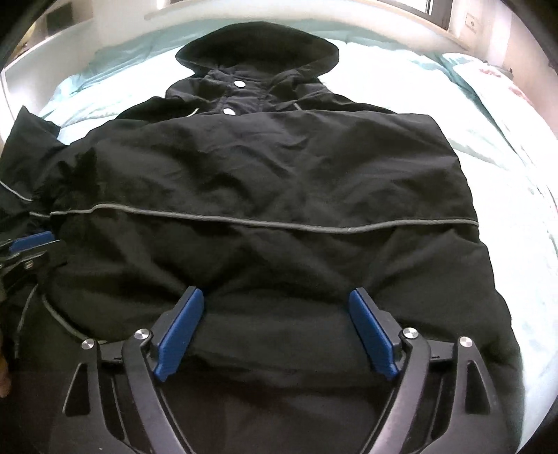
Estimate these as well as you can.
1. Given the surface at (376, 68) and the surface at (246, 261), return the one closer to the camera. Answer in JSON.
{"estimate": "surface at (246, 261)"}
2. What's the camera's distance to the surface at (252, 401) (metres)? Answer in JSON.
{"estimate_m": 0.088}
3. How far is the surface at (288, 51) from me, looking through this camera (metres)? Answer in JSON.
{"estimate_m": 0.266}
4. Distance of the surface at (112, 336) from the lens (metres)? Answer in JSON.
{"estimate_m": 0.090}
